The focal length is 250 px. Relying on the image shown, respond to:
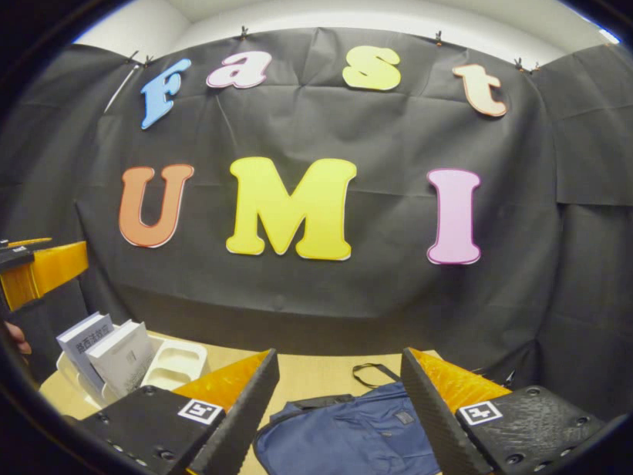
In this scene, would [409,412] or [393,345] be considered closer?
[409,412]

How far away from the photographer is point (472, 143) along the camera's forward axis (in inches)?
26.11

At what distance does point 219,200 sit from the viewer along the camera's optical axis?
2.465 ft

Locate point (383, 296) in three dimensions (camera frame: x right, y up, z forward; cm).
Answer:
(19.1, -18.8, 68.8)

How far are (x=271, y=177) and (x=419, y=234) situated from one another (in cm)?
46.9

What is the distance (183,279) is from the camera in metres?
0.723

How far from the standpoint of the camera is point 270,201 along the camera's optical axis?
734mm

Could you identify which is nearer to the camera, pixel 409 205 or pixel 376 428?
pixel 376 428

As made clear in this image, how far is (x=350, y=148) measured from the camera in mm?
707

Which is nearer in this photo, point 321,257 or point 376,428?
point 376,428

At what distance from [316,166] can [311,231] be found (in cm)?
21.4

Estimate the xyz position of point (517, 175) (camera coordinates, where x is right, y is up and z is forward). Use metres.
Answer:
(0.675, 0.266, 0.647)

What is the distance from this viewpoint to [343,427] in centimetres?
35.8

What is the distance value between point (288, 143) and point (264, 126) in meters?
0.113

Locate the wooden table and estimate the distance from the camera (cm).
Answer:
[311,376], 62.3 cm

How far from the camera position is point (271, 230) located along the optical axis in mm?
737

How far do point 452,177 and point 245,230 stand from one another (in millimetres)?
656

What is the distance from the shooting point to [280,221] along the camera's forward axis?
734 millimetres
